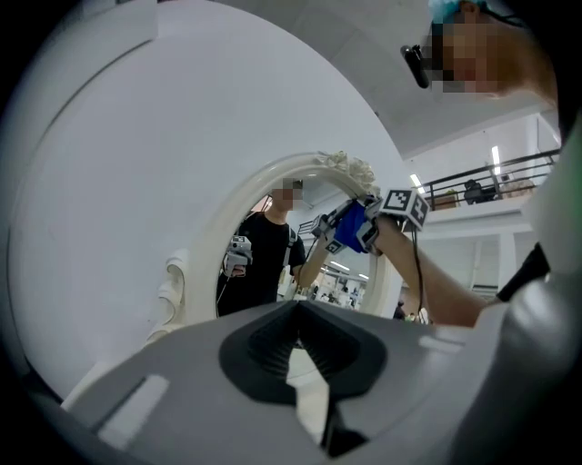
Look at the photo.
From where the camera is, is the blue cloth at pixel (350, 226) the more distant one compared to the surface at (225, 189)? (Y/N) Y
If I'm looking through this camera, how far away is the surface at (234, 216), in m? 0.226 m
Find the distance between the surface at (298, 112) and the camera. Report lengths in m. 0.331 m
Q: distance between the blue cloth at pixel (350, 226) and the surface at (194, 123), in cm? 47.4 cm
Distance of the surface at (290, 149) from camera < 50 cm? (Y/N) Y
